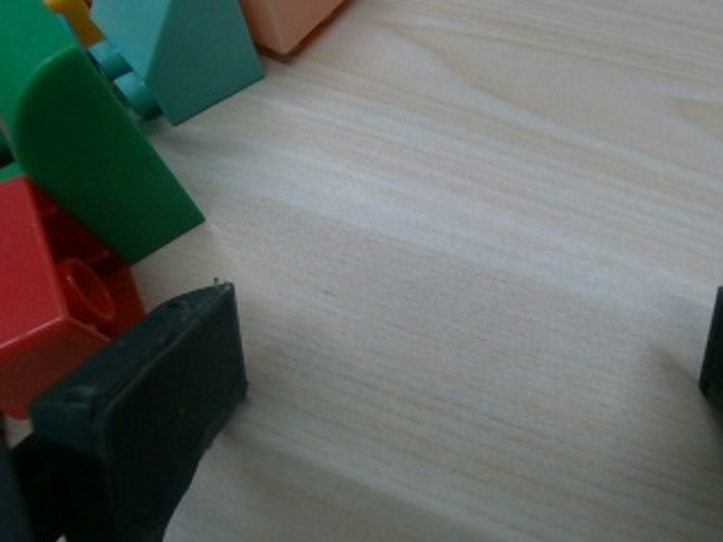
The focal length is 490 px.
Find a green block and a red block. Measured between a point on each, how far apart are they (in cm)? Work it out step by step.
Green block: pixel (84, 152), depth ≈ 8.6 cm
Red block: pixel (44, 299), depth ≈ 7.2 cm
Offset across the image ≈ 2.5 cm
Depth offset = 8.6 - 7.2 = 1.4 cm
Straight-line distance = sqrt(offset across the image^2 + depth offset^2) = sqrt(2.5^2 + 1.4^2) = 2.9 cm
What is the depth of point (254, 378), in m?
0.10
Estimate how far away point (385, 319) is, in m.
0.10
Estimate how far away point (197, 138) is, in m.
0.13
